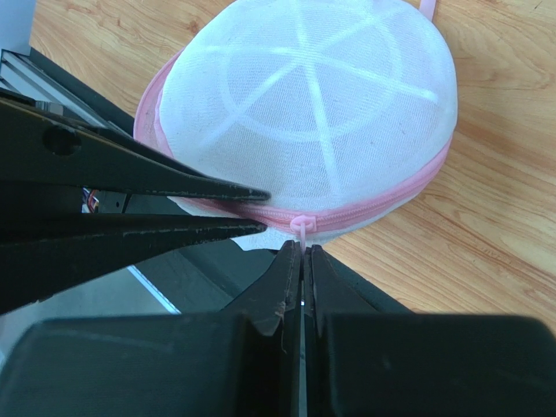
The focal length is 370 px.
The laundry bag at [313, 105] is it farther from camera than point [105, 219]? Yep
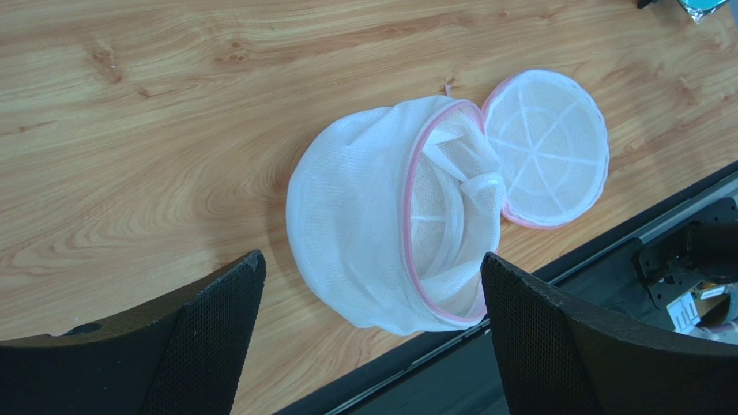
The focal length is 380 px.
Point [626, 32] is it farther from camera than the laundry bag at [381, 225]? Yep
